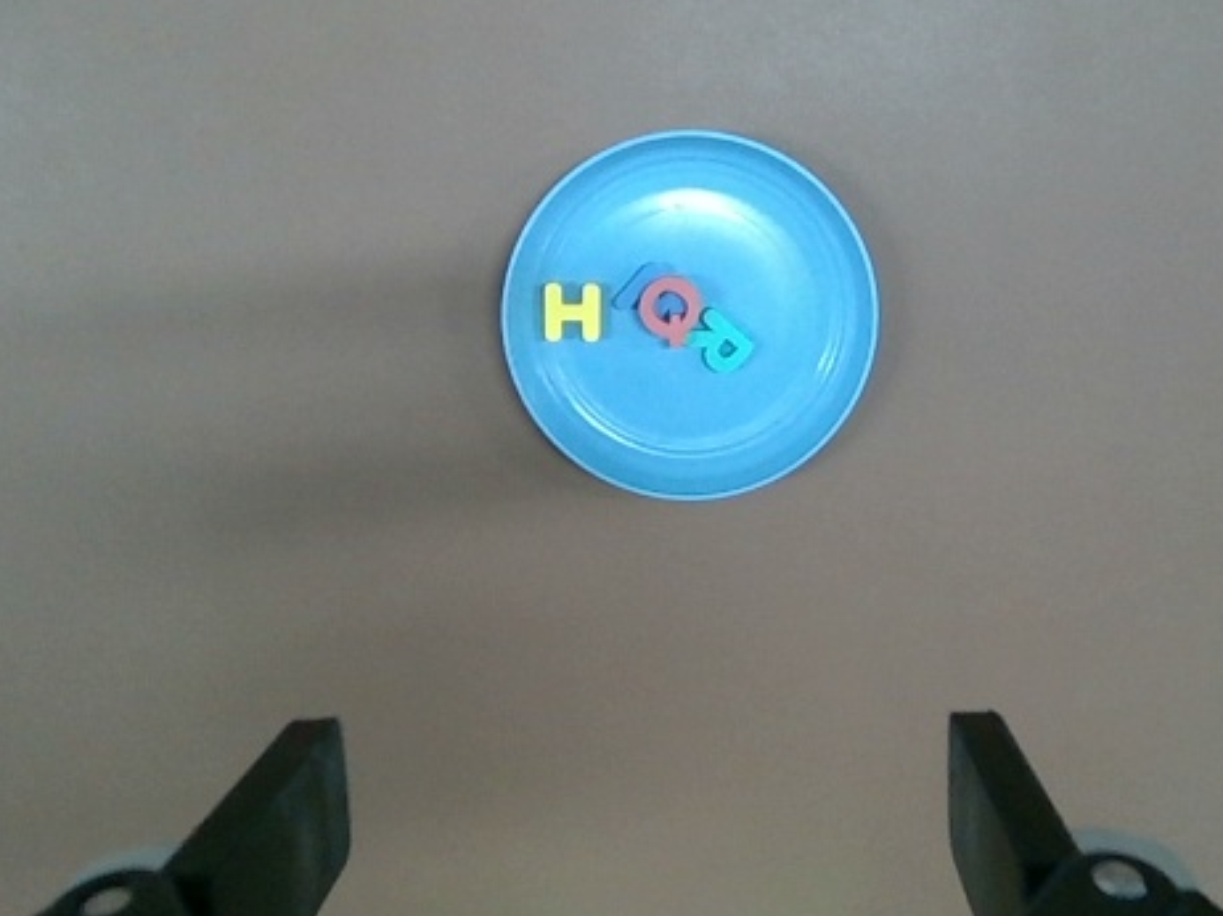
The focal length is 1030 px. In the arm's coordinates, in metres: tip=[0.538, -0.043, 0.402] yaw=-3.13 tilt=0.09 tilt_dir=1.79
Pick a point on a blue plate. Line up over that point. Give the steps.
Blue plate: at (692, 284)
Going straight down, the gripper lands at: (675, 318)
Gap right in the image ≈ 0.009 m
Gap up in the image ≈ 0.018 m
Image right, in the arm's axes = (cos(yaw), sin(yaw)) = (cos(-3.13), sin(-3.13)) = (-1.000, -0.012)
Image up, in the arm's axes = (-sin(yaw), cos(yaw)) = (0.012, -1.000)
Move = gap right × image right + gap up × image up = 0.009 × (-1.000, -0.012) + 0.018 × (0.012, -1.000) = (-0.009, -0.018) m
Goal = tip + move = (0.538, -0.043) + (-0.009, -0.018) = (0.529, -0.061) m
Distance to move = √((-0.009)² + (-0.018)²) = 0.02012 m
Lined up to begin with (within 0.02 m)? 0.02012 ≥ 0.02, so no
